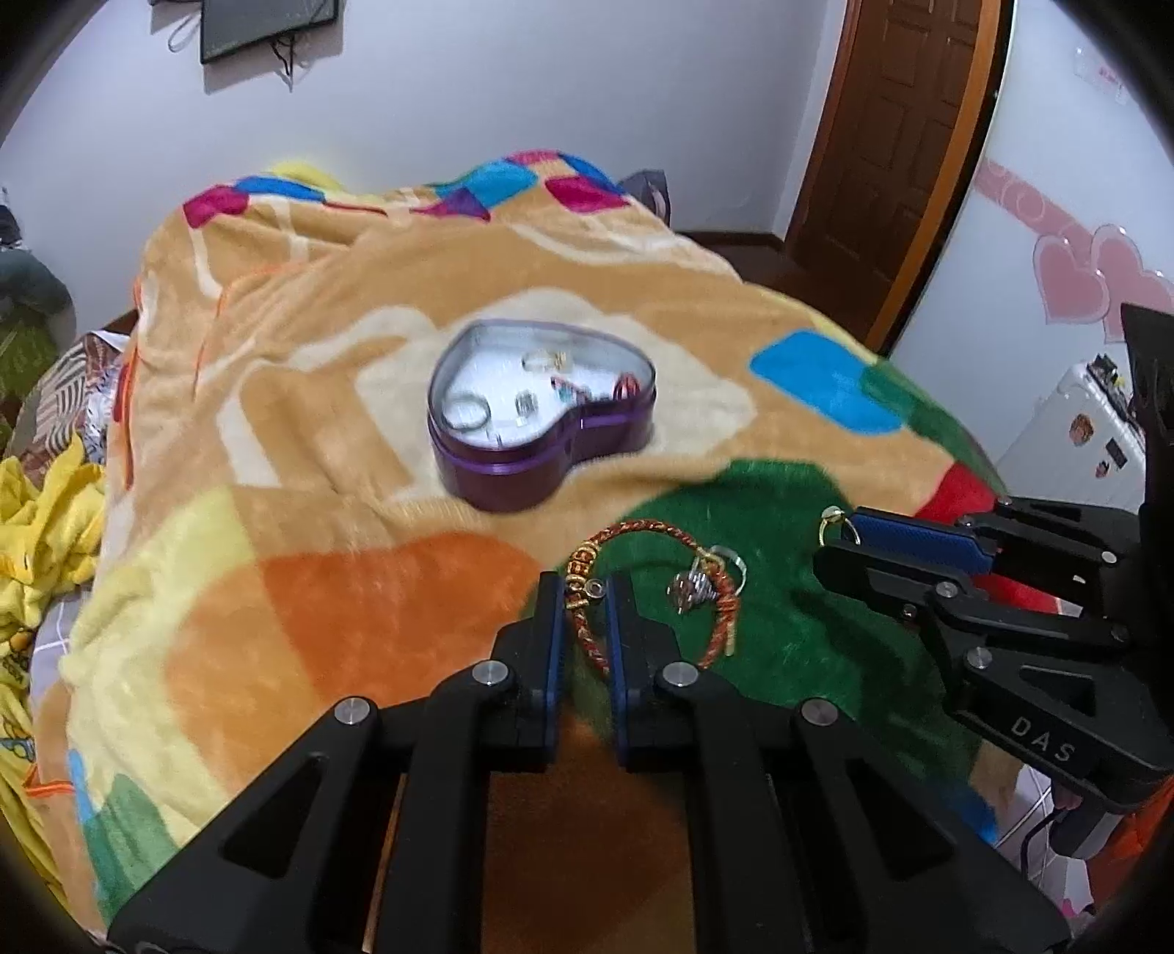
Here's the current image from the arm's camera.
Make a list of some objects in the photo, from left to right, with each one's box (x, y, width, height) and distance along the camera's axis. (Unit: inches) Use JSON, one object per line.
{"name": "colorful blanket", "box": [36, 151, 959, 802], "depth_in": 5.0}
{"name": "purple heart-shaped box", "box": [429, 319, 227, 193], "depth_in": 7.7}
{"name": "silver ring", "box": [514, 390, 25, 36], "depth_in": 7.7}
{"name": "braided bracelet", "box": [565, 520, 175, 156], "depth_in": 4.7}

